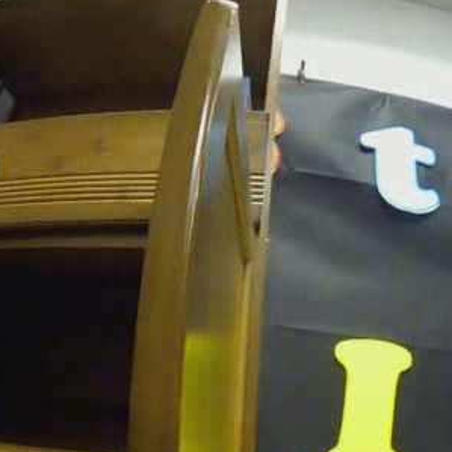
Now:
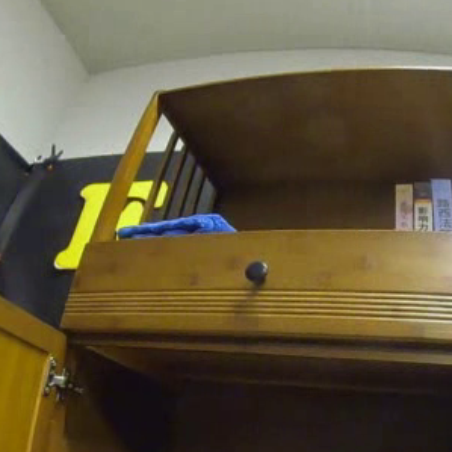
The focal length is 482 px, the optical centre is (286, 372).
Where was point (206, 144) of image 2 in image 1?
[2, 55]
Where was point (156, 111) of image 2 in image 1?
out of view
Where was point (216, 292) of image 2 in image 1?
out of view
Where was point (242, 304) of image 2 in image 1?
out of view
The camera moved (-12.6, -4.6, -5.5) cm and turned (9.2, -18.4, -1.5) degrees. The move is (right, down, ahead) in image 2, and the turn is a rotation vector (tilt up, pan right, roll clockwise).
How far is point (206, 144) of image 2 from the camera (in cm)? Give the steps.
In image 1: (2, 55)
Lens distortion: too large to triangulate
Depth by eye ≈ 94.0 cm
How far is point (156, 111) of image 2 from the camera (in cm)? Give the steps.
In image 1: out of view, so can't triangulate
Depth by eye ≈ 78.5 cm
